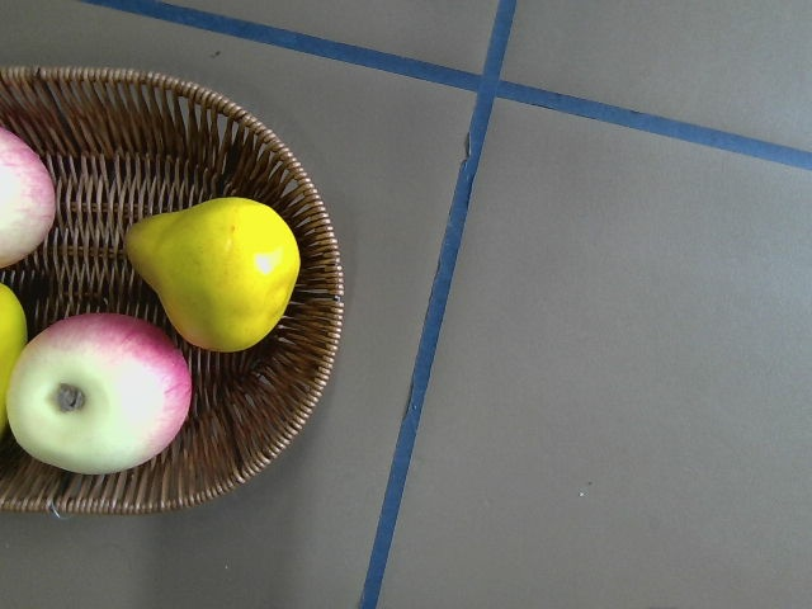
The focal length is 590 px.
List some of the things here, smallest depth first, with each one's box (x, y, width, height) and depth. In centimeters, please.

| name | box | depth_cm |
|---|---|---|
| yellow pear | [124, 197, 177, 156] | 26.7 |
| pink and white apple | [6, 313, 186, 162] | 27.0 |
| pink and white apple | [0, 128, 56, 140] | 29.7 |
| yellow pear | [0, 283, 27, 152] | 30.1 |
| brown wicker basket | [0, 67, 343, 447] | 33.0 |

